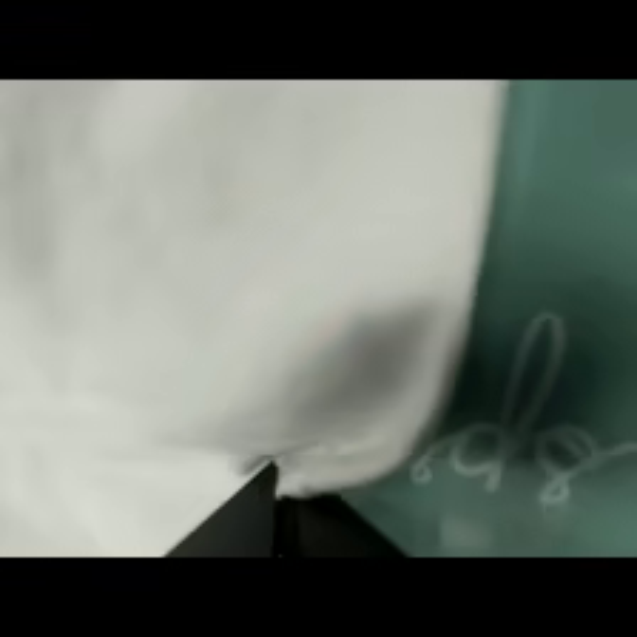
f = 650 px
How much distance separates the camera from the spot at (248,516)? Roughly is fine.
The depth at the spot at (248,516) is 6 in.
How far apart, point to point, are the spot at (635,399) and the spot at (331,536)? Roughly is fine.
Between the spot at (635,399) and the spot at (331,536), the distance is 3 in.
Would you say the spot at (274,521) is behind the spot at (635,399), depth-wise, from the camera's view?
yes
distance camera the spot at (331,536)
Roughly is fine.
Judging by eye, the spot at (331,536) is 6 in from the camera.
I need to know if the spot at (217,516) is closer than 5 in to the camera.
no
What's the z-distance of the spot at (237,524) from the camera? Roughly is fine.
The depth of the spot at (237,524) is 6 in.
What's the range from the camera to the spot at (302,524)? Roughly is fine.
The camera is separated from the spot at (302,524) by 6 in.
